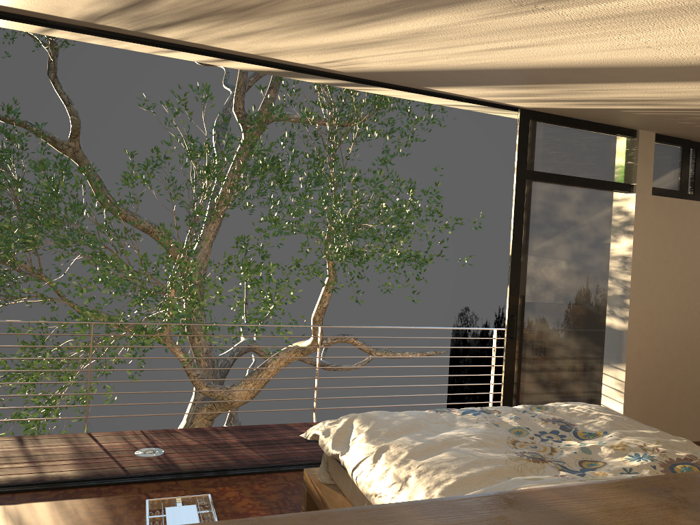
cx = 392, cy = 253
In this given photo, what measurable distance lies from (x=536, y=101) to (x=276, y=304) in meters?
5.12

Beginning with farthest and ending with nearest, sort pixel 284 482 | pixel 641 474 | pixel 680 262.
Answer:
pixel 680 262
pixel 284 482
pixel 641 474

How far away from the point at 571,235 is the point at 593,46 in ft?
7.87

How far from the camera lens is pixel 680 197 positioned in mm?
4919

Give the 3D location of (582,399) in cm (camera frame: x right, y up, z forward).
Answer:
(144, -111, 458)

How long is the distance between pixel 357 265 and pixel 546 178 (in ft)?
10.5

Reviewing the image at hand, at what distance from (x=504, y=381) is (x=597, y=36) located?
2.74m

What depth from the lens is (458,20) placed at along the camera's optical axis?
2159 mm

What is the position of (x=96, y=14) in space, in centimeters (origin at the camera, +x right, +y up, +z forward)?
(-141, 114, 288)

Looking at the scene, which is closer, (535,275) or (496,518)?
(496,518)

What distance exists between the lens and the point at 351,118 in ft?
26.8

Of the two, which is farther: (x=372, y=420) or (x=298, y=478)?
(x=298, y=478)

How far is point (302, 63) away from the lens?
11.6 ft

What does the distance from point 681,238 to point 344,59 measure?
322 centimetres

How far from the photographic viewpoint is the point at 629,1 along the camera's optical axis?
5.63ft

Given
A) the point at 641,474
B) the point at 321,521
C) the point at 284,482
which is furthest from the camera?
the point at 284,482

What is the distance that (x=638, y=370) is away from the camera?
4742 mm

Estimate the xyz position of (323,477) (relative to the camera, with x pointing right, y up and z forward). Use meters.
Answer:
(-0.33, -1.06, 2.85)

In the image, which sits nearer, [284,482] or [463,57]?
[463,57]

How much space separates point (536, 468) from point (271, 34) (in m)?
2.21

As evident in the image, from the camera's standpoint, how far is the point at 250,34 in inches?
114

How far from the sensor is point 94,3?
104 inches

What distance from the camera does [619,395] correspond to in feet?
15.5
